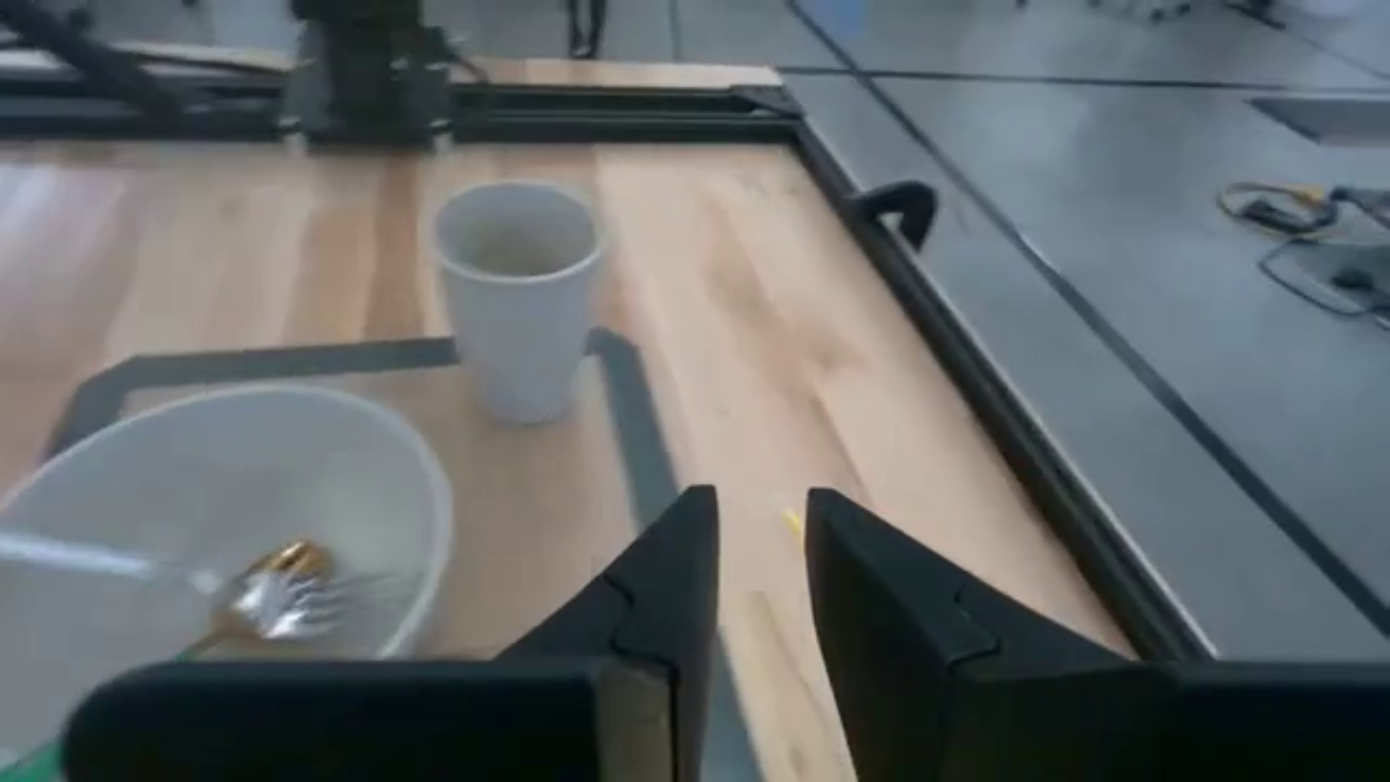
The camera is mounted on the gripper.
**Question:** In this picture, how far from the camera is the fork, in cm?
**Answer:** The fork sits about 27.9 centimeters away.

**Question:** narrower than 2.7 centimeters, the white paper cup?
**Answer:** no

**Question:** What is the length of the white paper cup at its widest or tallest, whichever is longer, in cm?
**Answer:** Looks like 12.4 centimeters.

**Question:** Find the depth of the white paper cup. (in cm)
**Answer:** It's 30.4 centimeters away.

